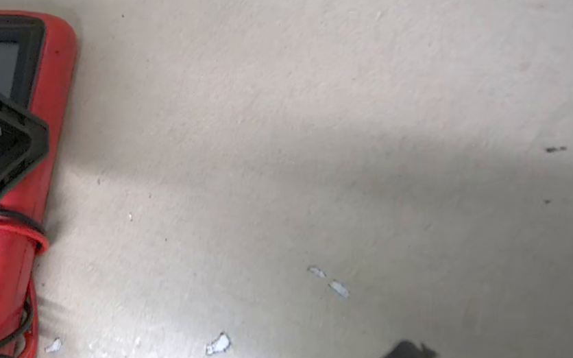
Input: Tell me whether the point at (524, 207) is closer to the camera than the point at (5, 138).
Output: No
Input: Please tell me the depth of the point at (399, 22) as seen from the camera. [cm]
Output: 19.6 centimetres
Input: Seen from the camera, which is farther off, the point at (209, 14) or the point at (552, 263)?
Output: The point at (209, 14)
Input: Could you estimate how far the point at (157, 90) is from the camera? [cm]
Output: 21.1 centimetres
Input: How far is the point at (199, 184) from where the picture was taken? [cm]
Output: 20.2 centimetres
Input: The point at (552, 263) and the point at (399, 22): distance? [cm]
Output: 9.2 centimetres
